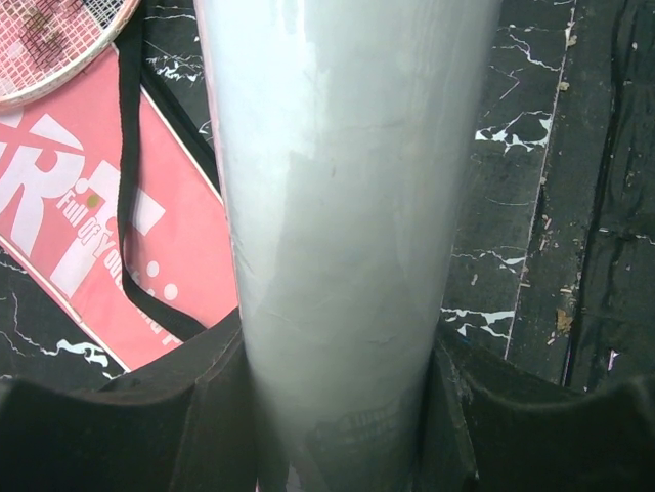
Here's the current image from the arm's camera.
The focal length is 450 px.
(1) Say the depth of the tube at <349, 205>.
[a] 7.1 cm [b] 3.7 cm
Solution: [a]
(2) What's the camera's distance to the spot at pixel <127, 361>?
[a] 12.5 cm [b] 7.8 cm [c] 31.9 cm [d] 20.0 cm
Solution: [c]
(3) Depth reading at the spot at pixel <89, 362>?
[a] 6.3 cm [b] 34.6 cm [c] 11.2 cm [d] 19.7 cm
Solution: [b]
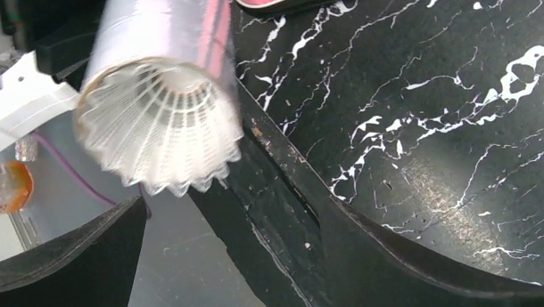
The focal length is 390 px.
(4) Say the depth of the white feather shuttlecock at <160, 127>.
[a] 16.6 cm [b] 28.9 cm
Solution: [a]
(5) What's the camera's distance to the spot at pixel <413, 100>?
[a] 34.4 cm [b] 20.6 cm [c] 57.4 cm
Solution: [a]
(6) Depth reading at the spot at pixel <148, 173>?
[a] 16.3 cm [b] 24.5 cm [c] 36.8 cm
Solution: [a]
